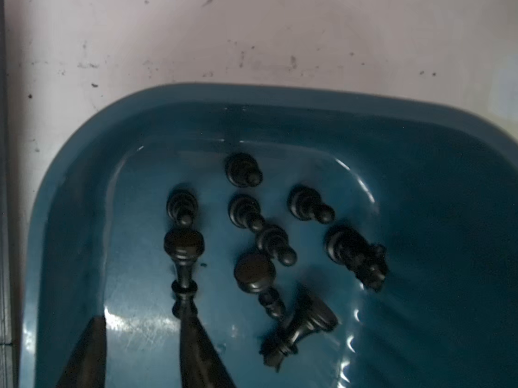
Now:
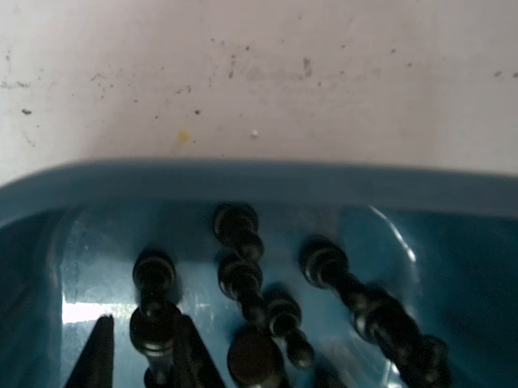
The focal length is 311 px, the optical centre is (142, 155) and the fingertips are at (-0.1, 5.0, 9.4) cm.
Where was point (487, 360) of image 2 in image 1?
[413, 261]
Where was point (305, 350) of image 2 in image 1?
[291, 253]
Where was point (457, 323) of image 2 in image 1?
[395, 242]
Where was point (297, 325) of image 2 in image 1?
[285, 243]
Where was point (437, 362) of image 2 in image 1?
[378, 258]
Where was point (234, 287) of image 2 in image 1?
[241, 213]
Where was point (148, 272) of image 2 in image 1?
[179, 202]
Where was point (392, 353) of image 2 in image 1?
[351, 262]
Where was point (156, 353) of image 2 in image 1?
[184, 261]
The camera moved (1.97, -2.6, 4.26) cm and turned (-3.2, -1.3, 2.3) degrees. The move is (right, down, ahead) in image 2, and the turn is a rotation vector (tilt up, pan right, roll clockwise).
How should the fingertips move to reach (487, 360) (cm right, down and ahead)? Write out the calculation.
Match in image 1: (413, 261)
Lens distortion: small
With the camera's turn undone = (413, 261) rotated by (3.2, 1.3, -2.3) degrees = (425, 233)
Disparity in y = 233 - 360 = -127 px
Pixels from centre = 233 - 155 = 78 px
Depth = (focal length * move down - pixels from centre * move ahead) / disparity = (311 * (-2.6) - 78 * 4.26) / (-127) = (-808.6 - 332.28) / (-127) = -1140.88 / (-127) = 9.0 cm
Right of the camera: about 10.0 cm
Down from the camera: about 5.5 cm
Offset = (right, down, depth) - fingertips = (10.0, 5.5, 9.0) - (-0.1, 5.0, 9.4) = (10.1, 0.5, -0.4) cm
Would closing now pinch that exact spot? no
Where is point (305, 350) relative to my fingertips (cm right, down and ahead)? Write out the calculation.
Match in image 1: (291, 253)
Lens distortion: small
With the camera's turn undone = (291, 253) rotated by (3.2, 1.3, -2.3) degrees = (301, 229)
Disparity in y = 229 - 350 = -121 px
Pixels from centre = 229 - 155 = 74 px
Depth = (focal length * move down - pixels from centre * move ahead) / disparity = (311 * (-2.6) - 74 * 4.26) / (-121) = (-808.6 - 315.24) / (-121) = -1123.84 / (-121) = 9.3 cm
Right of the camera: about 4.9 cm
Down from the camera: about 5.4 cm
Offset = (right, down, depth) - fingertips = (4.9, 5.4, 9.3) - (-0.1, 5.0, 9.4) = (5.0, 0.4, -0.1) cm
Would closing now pinch that exact spot? maybe
